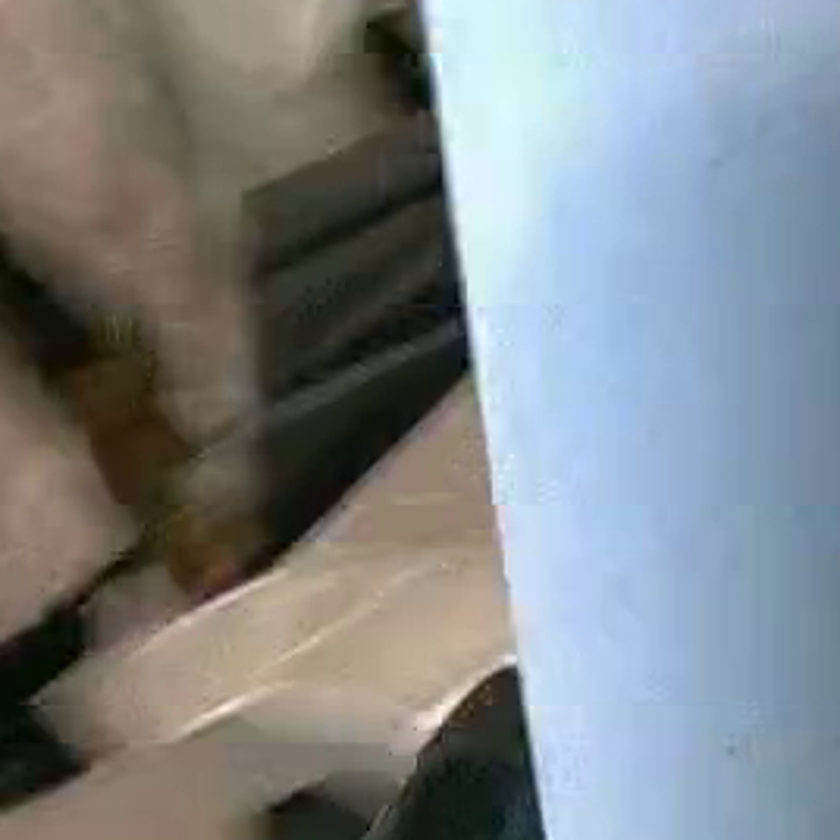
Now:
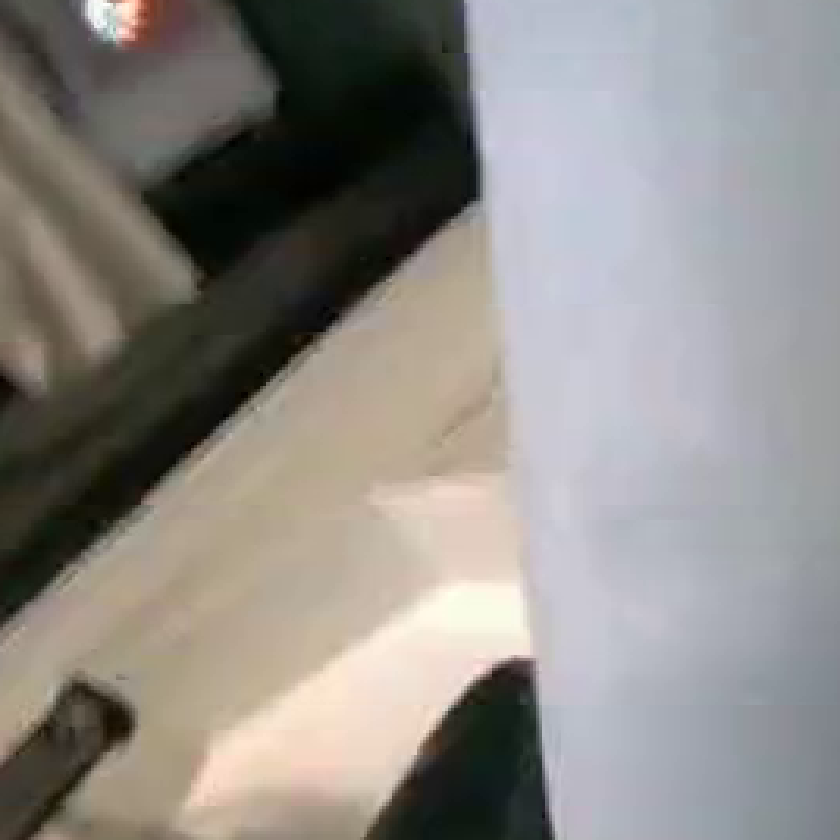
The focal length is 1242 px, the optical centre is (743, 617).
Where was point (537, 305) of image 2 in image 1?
moved
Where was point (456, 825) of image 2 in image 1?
on the gripper
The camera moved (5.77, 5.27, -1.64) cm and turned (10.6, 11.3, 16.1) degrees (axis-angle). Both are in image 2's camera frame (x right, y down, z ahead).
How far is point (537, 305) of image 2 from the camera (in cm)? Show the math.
Match in image 1: it moved, so can't triangulate
Depth by eye: about 5.5 cm
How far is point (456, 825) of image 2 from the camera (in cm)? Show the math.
Match in image 1: it moves with the camera, so can't triangulate
Depth by eye: about 6.9 cm
